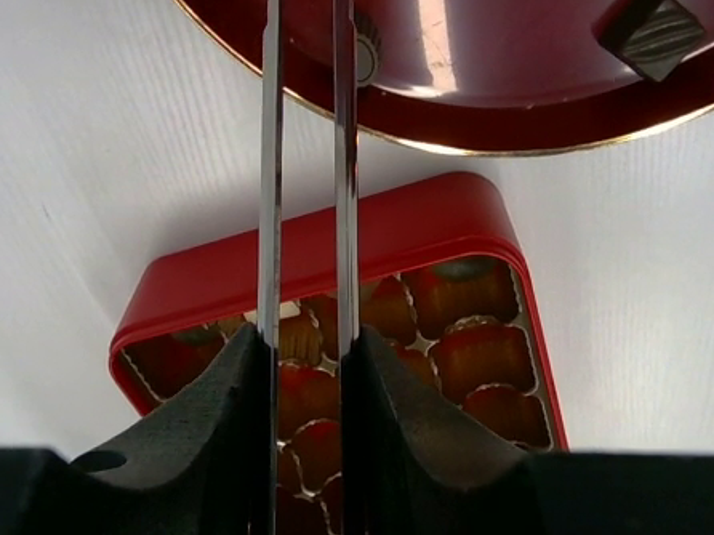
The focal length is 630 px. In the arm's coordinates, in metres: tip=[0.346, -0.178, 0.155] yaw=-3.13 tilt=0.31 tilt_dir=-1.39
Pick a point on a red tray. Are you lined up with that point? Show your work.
Red tray: at (450, 217)
Spot straight below the gripper: (328, 125)
Offset right in the picture ≈ 0.050 m
Offset up in the picture ≈ -0.024 m
Picture right, in the arm's axes = (cos(yaw), sin(yaw)) = (cos(-3.13), sin(-3.13)) = (-1.000, -0.012)
Picture up, in the arm's axes = (-sin(yaw), cos(yaw)) = (0.012, -1.000)
Move = offset right × picture right + offset up × picture up = 0.050 × (-1.000, -0.012) + (-0.024) × (0.012, -1.000) = (-0.050, 0.023) m
Target = tip + move = (0.346, -0.178) + (-0.050, 0.023) = (0.296, -0.155) m
Length of the move = √((-0.050)² + 0.023²) = 0.055 m
Lined up (within 0.02 m)? 0.055 ≥ 0.02, so no
